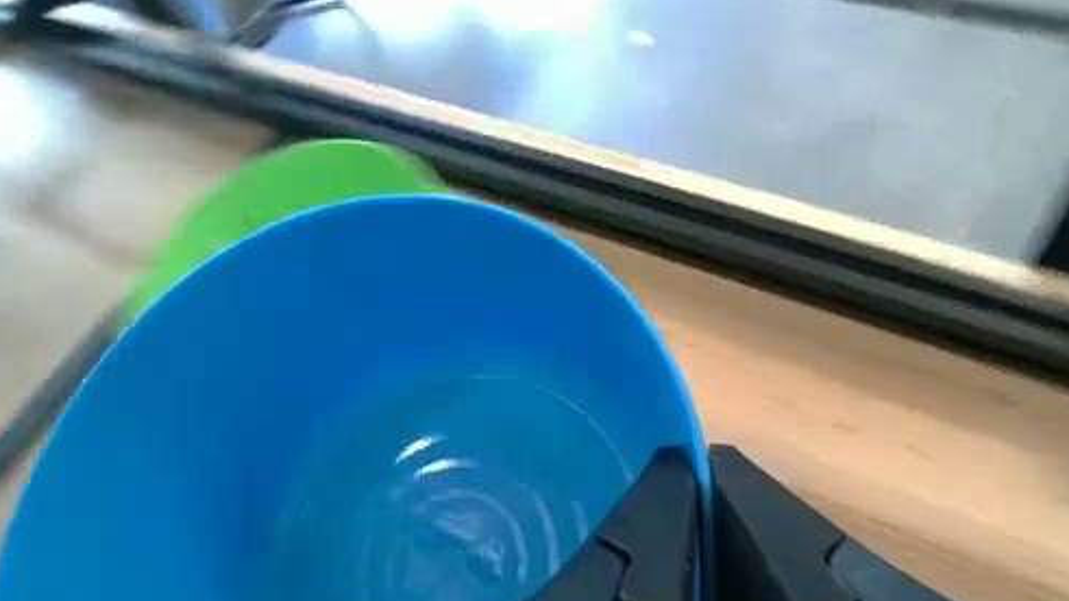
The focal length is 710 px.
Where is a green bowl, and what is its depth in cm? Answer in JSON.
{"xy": [310, 175], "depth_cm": 28.6}
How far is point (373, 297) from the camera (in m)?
0.14
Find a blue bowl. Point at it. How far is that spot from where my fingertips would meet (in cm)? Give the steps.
Where the fingertips would meet: at (703, 476), depth ≈ 10.9 cm
Blue bowl: at (358, 432), depth ≈ 15.1 cm
Ahead = object depth - fingertip depth = 15.1 - 10.9 = 4.2 cm
Right of the fingertips ≈ -7.0 cm
Down from the fingertips ≈ -0.2 cm
Distance = √(ahead² + right² + down²) = √(4.2² + (-7.0)² + (-0.2)²) = 8.2 cm
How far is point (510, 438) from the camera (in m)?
0.15
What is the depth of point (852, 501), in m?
0.23
